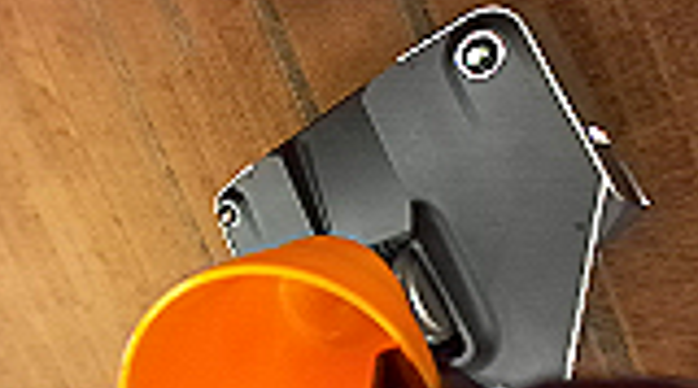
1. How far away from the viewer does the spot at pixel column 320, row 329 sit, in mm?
172 mm.
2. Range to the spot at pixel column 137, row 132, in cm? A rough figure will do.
132 cm.
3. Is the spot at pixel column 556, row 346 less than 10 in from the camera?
No.
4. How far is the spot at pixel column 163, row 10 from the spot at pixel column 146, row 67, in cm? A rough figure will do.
19 cm.
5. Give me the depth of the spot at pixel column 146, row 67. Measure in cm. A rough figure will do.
120 cm.
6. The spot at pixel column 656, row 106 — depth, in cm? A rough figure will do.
61 cm.
